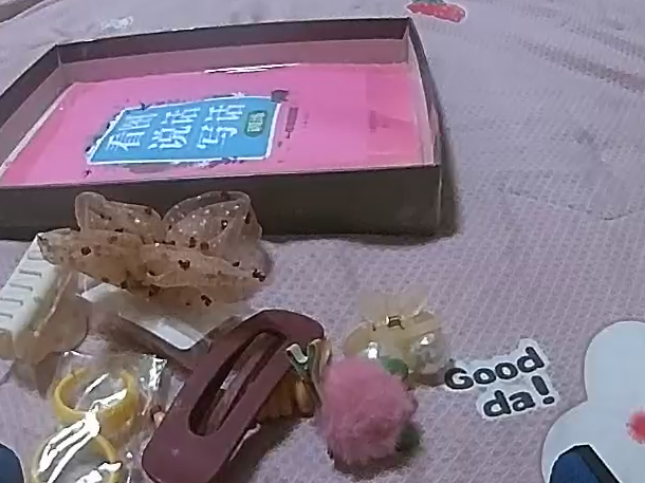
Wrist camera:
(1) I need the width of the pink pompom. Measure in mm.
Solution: 34 millimeters
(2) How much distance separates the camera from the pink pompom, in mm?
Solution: 231 millimeters
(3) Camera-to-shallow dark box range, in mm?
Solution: 319 millimeters
